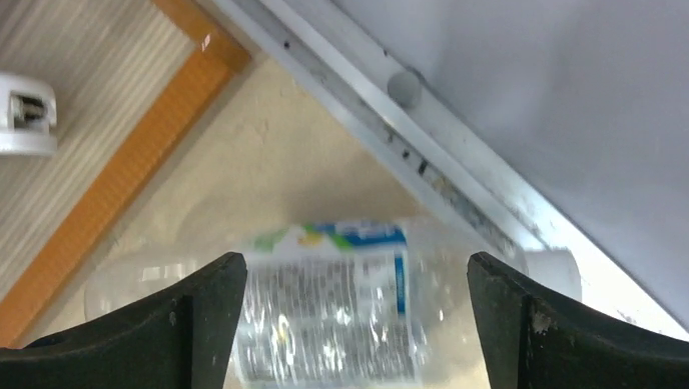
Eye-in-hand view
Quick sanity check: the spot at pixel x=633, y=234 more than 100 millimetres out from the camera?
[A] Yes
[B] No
A
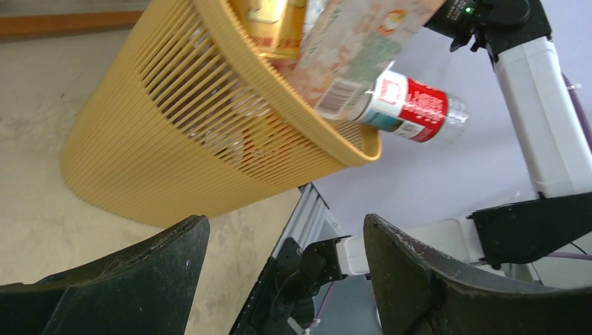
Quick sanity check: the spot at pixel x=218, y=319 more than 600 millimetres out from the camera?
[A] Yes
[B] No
B
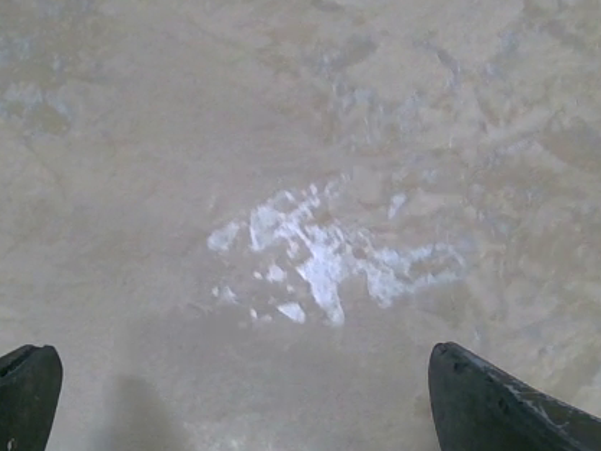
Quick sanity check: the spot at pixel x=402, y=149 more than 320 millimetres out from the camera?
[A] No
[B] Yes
A
